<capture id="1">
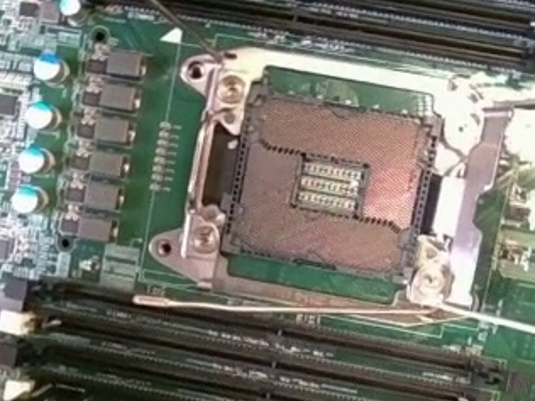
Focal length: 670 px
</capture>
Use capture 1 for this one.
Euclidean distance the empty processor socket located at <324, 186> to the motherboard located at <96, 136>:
2.8 inches.
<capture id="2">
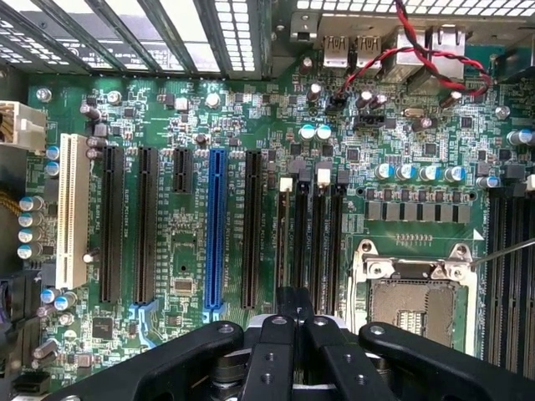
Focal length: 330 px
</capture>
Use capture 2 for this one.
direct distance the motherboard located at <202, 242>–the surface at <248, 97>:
3.6 inches.
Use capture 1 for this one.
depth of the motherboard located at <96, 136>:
8.1 inches.
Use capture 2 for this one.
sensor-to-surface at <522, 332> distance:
7.6 inches.
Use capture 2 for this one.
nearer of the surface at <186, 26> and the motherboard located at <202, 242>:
The surface at <186, 26>.
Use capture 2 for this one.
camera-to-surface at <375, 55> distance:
7.0 inches.
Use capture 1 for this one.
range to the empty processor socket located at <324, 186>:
8.3 inches.
